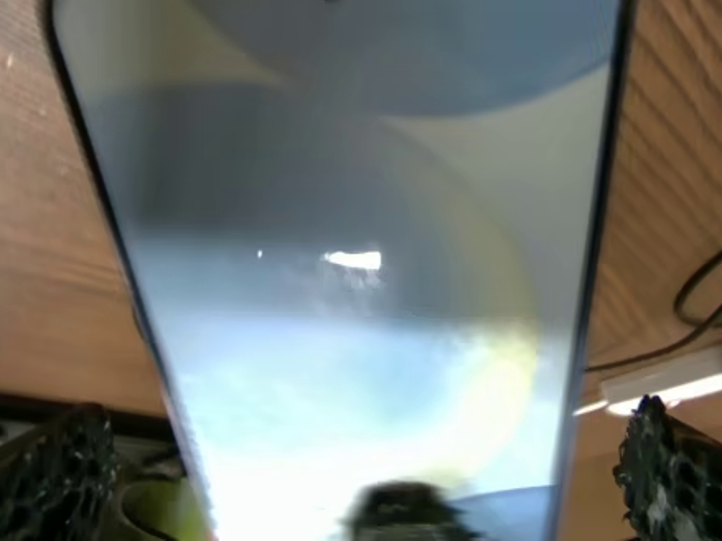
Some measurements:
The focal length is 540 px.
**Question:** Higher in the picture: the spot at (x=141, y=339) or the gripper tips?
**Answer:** The spot at (x=141, y=339)

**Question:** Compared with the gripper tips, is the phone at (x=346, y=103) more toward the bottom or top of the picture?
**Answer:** Top

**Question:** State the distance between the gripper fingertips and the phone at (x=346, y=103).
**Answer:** About 2.3in

